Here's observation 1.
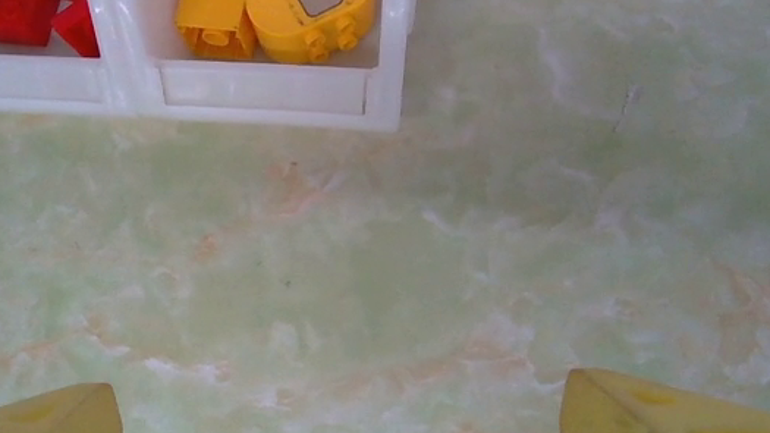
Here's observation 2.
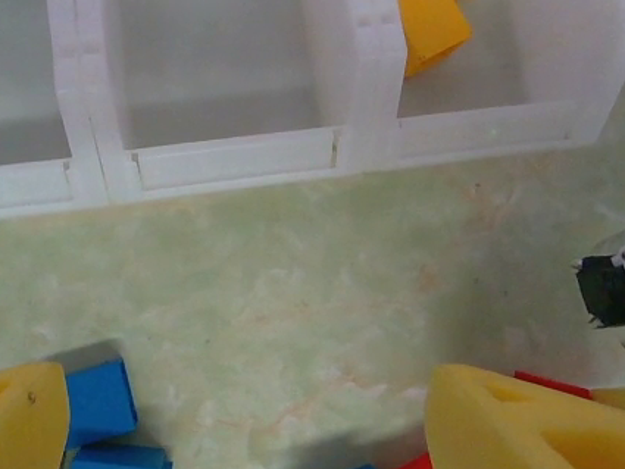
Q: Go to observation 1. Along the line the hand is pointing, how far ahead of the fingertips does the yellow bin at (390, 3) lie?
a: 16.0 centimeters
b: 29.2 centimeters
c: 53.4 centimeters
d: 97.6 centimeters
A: a: 16.0 centimeters
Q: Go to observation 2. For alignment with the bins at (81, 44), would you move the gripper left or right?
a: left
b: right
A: a: left
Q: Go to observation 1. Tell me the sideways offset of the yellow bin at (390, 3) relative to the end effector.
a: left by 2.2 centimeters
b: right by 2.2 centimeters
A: b: right by 2.2 centimeters
